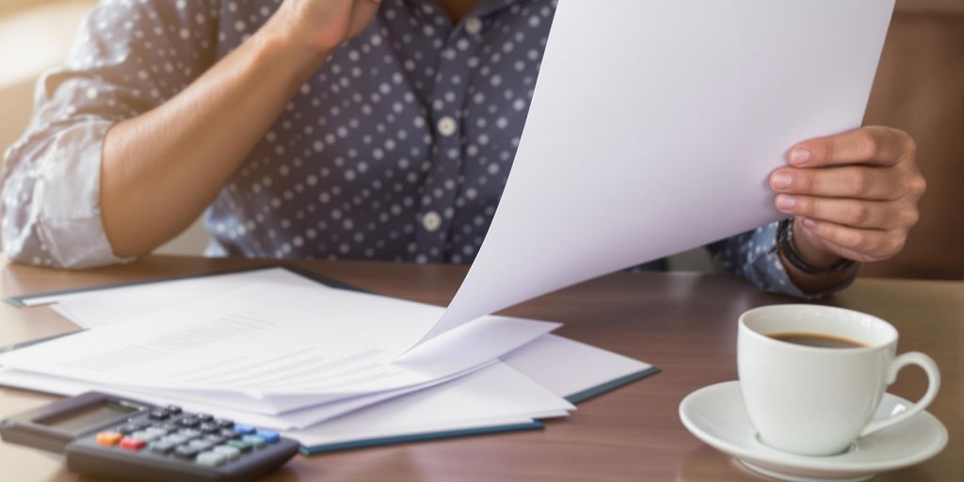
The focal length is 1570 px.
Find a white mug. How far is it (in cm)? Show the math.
Pixel: (820, 376)
Edge pixels: (739, 370), (938, 386)
Size in pixels = √((938 - 739)² + (386 - 370)²) = 200 px
True size ≈ 10.3 cm
Depth = focal length × true size / size in pixels = 1570 × 10.3 / 200 = 80.9 cm
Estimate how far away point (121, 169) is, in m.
1.18
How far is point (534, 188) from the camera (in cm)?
89.2
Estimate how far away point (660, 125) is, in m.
0.94
